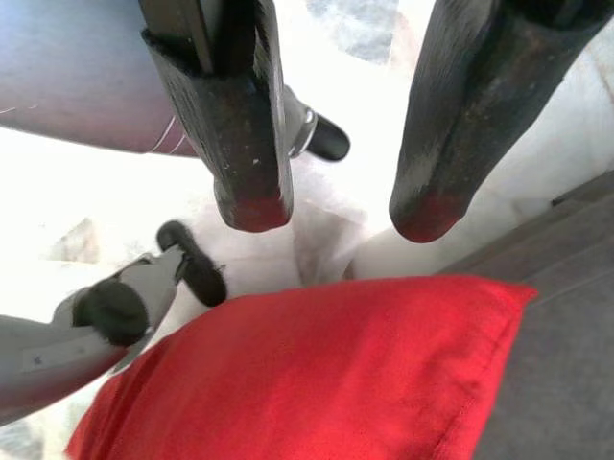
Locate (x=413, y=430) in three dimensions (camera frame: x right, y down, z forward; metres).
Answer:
(0.057, 0.109, 0.209)

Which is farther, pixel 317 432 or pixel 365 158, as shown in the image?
pixel 365 158

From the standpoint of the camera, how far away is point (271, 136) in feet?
0.208

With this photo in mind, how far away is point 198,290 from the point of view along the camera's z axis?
2.324 ft

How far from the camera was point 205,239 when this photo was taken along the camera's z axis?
0.722 metres

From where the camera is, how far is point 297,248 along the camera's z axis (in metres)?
0.728

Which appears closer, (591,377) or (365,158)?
(591,377)

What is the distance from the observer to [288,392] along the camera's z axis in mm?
243

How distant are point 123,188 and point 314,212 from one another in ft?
1.198

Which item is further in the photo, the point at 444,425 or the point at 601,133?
the point at 601,133

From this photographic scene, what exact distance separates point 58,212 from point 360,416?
743 millimetres

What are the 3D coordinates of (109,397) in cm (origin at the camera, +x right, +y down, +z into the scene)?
(-19.3, 15.8, 36.1)

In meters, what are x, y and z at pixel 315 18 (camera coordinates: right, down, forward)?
(0.009, -0.389, 0.674)

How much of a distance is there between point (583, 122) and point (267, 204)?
0.822 m

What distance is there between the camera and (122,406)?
34.5 cm

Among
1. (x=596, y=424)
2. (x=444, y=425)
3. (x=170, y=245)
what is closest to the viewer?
(x=444, y=425)

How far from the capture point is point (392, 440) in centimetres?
20.7

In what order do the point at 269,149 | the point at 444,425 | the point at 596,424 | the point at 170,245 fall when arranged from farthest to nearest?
the point at 170,245
the point at 596,424
the point at 444,425
the point at 269,149

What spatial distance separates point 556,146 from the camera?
69.8 cm

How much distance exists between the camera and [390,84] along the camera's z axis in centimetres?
68.6

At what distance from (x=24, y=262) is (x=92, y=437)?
564 mm

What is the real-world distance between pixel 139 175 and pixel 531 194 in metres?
0.740

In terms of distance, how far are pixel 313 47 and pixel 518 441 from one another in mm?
655
